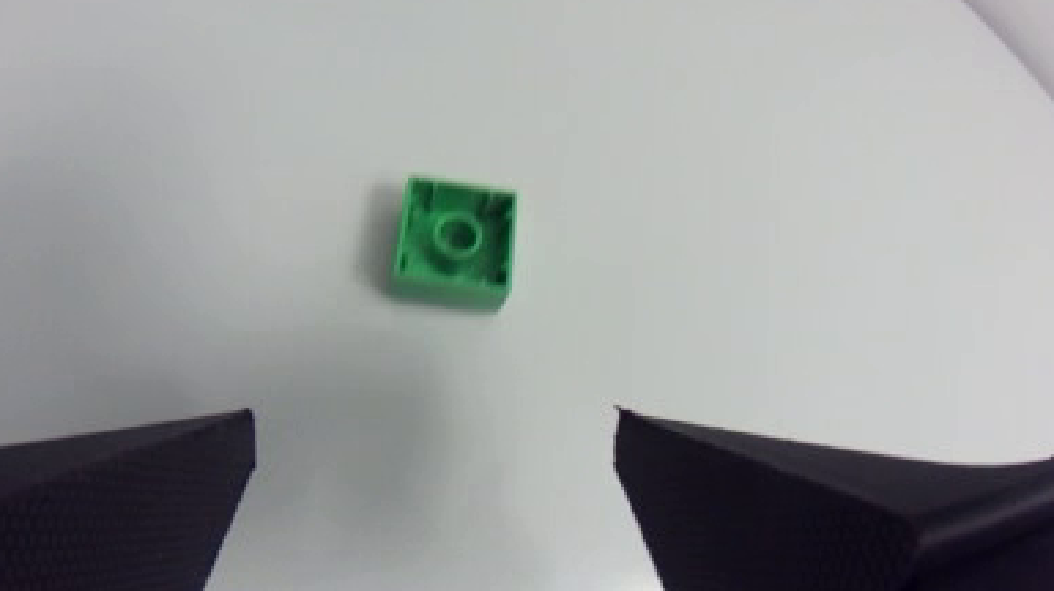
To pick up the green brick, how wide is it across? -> 1.3 inches
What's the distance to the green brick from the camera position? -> 6.8 inches
